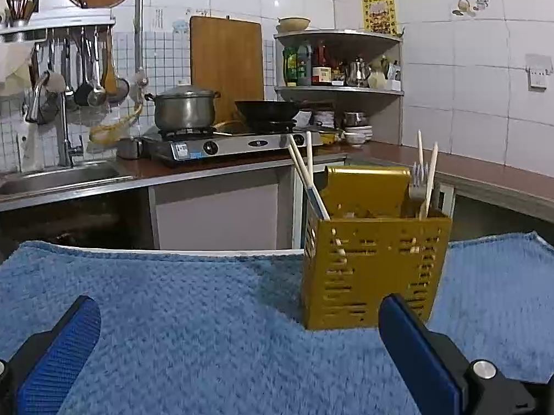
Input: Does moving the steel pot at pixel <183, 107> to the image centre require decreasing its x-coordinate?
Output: No
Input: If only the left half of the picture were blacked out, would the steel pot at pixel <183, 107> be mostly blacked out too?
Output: Yes
